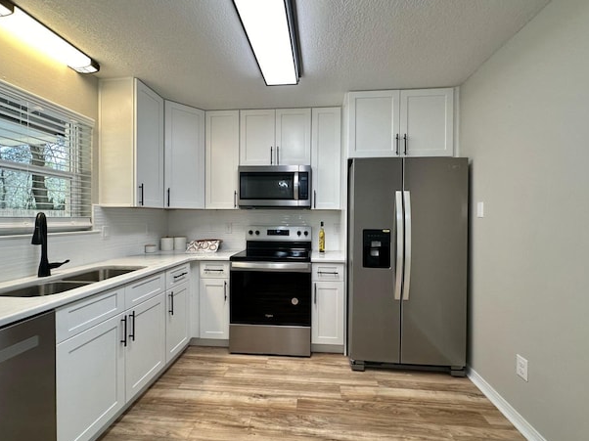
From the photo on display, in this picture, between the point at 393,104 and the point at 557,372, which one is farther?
the point at 393,104

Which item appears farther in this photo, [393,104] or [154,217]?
[154,217]

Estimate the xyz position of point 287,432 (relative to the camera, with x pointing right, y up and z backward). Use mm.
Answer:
(-45, -1300, -1665)

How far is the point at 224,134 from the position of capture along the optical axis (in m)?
3.06

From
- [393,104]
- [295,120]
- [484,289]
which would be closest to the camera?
[484,289]

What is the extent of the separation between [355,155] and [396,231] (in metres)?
0.82

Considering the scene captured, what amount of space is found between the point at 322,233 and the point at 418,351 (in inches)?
56.3

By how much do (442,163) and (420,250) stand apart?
2.45 ft

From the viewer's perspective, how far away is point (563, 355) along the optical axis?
142 cm

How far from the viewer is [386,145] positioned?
253cm

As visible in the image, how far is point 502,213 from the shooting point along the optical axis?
1.89 metres

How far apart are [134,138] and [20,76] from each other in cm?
74

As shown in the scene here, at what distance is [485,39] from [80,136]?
308cm

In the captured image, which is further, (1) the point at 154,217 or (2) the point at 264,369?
(1) the point at 154,217

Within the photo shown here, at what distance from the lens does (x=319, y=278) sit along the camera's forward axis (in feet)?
8.53

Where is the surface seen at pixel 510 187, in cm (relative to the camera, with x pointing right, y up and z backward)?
(145, 22, -182)

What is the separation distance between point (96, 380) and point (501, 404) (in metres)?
2.57

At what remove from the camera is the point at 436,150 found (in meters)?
2.49

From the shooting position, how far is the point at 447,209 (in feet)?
7.38

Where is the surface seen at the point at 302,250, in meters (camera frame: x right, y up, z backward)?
(0.10, -0.35, -3.10)

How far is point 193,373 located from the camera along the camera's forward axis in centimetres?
230

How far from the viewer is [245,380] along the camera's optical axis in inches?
86.3

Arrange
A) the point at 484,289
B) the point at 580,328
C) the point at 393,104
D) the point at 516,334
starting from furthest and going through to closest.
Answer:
the point at 393,104
the point at 484,289
the point at 516,334
the point at 580,328
